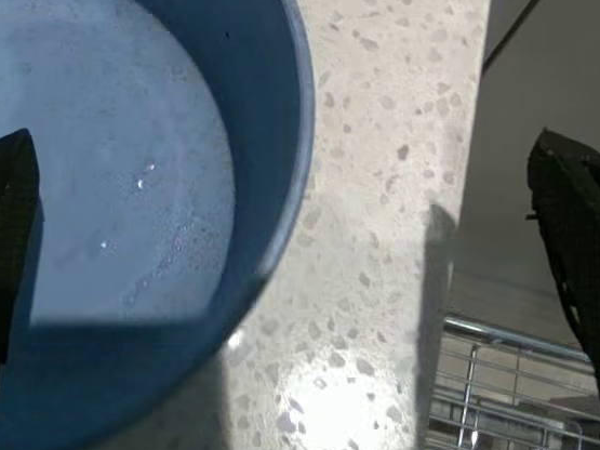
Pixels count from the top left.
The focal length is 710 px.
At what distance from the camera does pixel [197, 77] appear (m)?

Depth: 0.171 metres.

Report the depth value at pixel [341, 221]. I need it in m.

Looks like 0.168 metres.

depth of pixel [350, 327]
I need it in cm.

About 16.2 centimetres.

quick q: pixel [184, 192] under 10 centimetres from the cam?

No.

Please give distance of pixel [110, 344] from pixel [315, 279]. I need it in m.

Straight line: 0.048 metres.

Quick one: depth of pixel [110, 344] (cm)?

It's roughly 15.1 centimetres from the lens.

